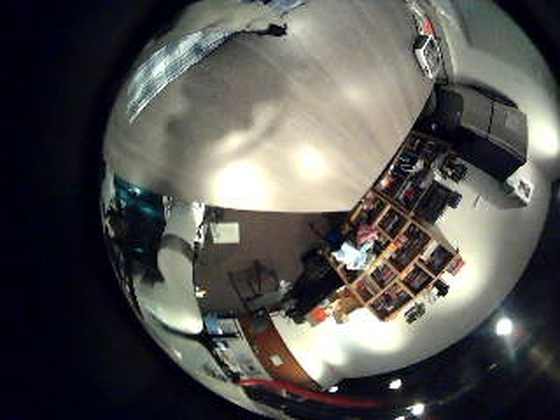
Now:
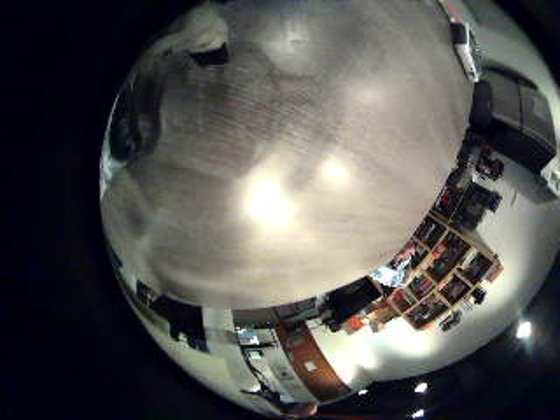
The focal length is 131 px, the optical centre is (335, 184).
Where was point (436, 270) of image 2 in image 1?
[398, 260]
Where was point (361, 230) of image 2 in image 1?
[327, 136]
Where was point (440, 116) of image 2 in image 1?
[387, 86]
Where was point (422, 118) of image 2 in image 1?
[371, 80]
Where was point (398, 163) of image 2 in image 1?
[353, 98]
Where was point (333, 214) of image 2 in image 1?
[312, 109]
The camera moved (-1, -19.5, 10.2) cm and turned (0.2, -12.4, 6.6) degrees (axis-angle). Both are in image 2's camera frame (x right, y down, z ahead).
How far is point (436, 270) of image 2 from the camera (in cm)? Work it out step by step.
Match in image 1: (398, 260)
Lens distortion: too large to triangulate
Depth ≈ 132.4 cm
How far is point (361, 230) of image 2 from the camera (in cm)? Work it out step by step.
Match in image 1: (327, 136)
Lens distortion: small
Corrected for the turn = (327, 136) rotated by (-0.2, 12.4, -6.6) degrees = (350, 136)
Disparity in y = 136 - 230 = -94 px
Pixels from centre = 136 - 184 = -48 px
Depth = (focal length × move down - pixels from centre × move ahead) / disparity = (131 × (-19.5) - (-48) × 10.2) / (-94) = (-2554.5 - (-489.6)) / (-94) = -2064.9 / (-94) = 22.0 cm
